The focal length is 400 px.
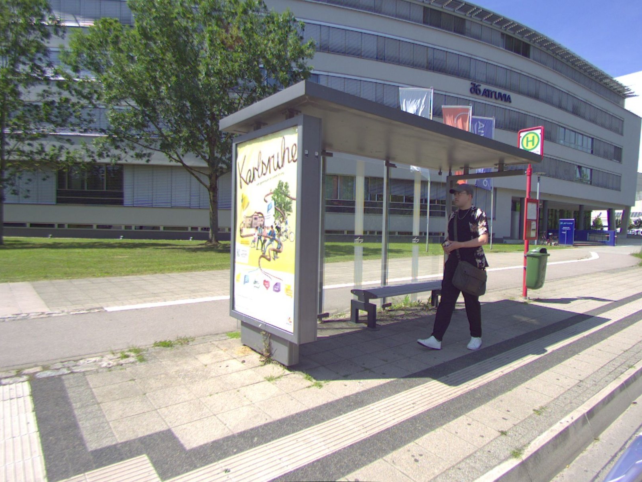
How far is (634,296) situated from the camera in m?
7.80

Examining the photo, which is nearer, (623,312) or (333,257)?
(623,312)

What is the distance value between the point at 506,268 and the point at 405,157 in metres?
7.79

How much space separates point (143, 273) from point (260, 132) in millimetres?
6177

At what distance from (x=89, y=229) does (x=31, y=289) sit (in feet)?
72.4

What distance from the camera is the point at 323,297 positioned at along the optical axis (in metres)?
6.90

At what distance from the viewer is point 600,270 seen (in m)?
12.1

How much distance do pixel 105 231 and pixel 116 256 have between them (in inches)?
673

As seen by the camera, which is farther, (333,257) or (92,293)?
(333,257)

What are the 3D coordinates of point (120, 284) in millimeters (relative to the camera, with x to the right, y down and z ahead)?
(-3714, 769, 7534)

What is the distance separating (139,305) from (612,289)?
30.6 feet

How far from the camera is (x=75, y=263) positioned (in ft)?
31.9

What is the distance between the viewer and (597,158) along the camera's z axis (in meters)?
42.7

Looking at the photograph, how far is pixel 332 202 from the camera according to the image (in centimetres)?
2870

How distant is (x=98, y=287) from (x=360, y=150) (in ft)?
16.7

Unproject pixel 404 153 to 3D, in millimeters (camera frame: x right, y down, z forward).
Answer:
(1162, -1169, 5489)

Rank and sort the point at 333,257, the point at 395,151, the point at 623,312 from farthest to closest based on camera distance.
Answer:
the point at 333,257
the point at 623,312
the point at 395,151

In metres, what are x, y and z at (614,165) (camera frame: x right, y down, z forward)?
(34.38, -8.46, 45.49)

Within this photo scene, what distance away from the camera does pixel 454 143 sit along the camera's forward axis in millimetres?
4790

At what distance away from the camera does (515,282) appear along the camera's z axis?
9.32m

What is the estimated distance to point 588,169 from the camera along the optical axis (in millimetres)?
41823

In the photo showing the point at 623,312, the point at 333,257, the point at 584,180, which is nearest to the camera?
the point at 623,312

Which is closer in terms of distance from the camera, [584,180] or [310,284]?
[310,284]
